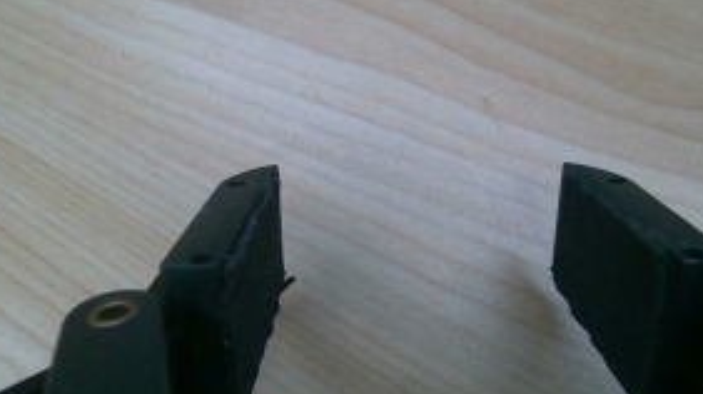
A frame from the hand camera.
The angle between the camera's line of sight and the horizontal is 65 deg.
